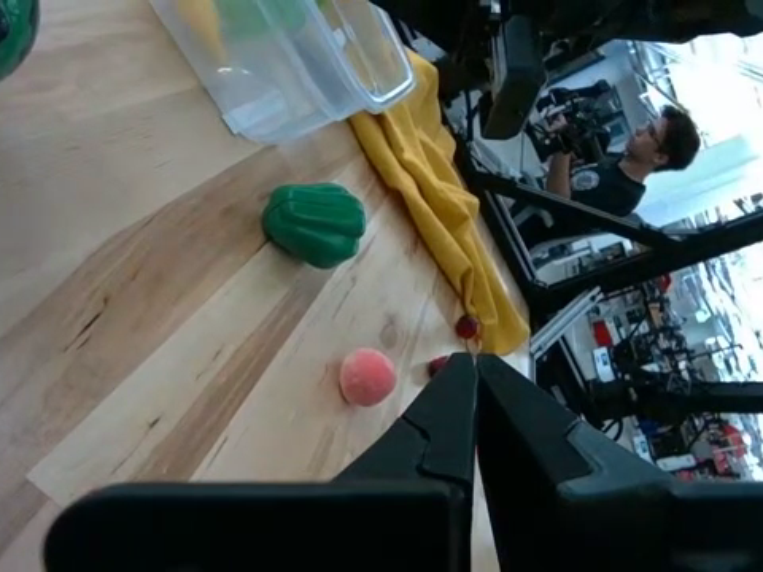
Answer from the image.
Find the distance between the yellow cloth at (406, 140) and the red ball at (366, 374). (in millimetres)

281

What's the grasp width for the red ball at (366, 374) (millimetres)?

32

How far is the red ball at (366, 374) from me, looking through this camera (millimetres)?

302

